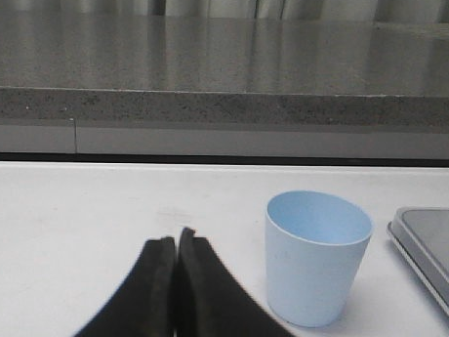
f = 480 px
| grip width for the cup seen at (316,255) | 7 cm |
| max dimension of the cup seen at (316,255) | 10 cm |
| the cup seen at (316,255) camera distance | 32 cm |
